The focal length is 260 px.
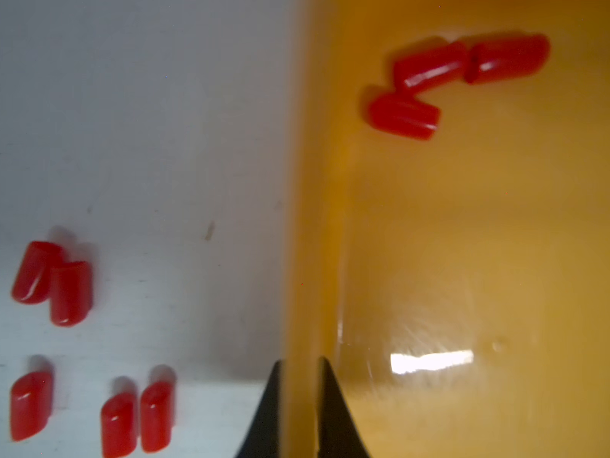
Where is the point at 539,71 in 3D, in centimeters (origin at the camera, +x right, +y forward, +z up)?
(8.1, 8.8, 5.1)

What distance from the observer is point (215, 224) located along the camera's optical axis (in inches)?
4.08

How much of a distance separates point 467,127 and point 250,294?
0.332 ft

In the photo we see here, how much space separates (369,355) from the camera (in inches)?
4.21

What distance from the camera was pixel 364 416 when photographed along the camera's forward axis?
11.0 cm

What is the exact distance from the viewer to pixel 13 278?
0.354 ft

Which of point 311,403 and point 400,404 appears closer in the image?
point 311,403

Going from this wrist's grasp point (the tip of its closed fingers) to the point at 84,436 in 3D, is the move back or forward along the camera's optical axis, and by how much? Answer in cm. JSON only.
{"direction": "forward", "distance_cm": 1.9}

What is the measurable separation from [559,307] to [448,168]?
0.212 feet

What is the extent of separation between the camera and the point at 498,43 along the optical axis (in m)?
0.085

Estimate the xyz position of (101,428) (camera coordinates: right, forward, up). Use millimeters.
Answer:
(-84, 107, -78)

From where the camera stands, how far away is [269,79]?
9.7 centimetres

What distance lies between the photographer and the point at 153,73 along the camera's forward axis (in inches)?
3.85

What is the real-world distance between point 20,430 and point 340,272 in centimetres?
14.5

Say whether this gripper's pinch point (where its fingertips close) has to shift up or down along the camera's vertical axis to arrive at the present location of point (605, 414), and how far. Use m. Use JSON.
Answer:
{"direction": "down", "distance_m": 0.019}

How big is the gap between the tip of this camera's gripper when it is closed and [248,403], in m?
0.037

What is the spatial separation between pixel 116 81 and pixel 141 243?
0.198 ft

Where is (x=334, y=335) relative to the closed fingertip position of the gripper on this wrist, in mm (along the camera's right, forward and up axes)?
(13, 11, 8)

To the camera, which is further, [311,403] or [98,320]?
[98,320]

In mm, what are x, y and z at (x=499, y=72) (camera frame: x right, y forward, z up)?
(66, 86, 49)

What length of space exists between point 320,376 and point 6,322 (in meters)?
0.137

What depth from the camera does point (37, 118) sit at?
0.101 metres

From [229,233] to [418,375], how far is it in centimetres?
9.4

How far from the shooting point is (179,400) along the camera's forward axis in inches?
4.45
